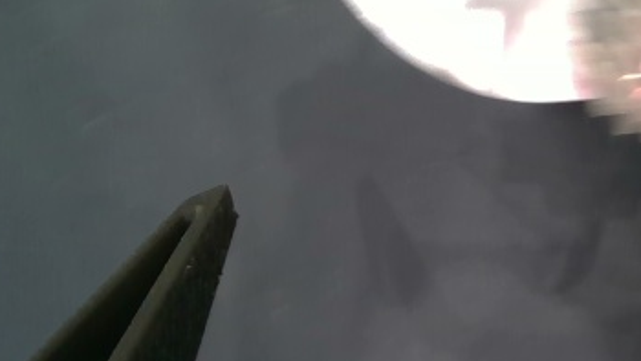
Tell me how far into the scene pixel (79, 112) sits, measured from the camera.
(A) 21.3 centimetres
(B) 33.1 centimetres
A
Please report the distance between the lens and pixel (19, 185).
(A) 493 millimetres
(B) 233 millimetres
B
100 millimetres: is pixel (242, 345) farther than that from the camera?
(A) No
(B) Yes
B
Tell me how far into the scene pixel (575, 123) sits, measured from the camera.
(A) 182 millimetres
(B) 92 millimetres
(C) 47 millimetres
A
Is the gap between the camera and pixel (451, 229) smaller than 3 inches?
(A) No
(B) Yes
A
